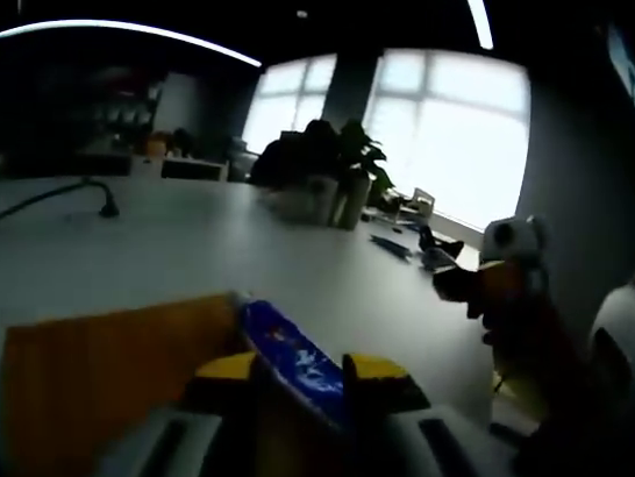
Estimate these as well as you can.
I need to know: is point <155, 220> nearer the camera than point <389, 70> is? (yes/no) Answer: yes
What distance is point <155, 300> from the camera at, in m? Answer: 0.19 metres
closer to camera: point <234, 101> or point <129, 86>? Answer: point <129, 86>
In this image, is point <354, 265> over 0.87 metres away from the camera? (yes/no) Answer: no
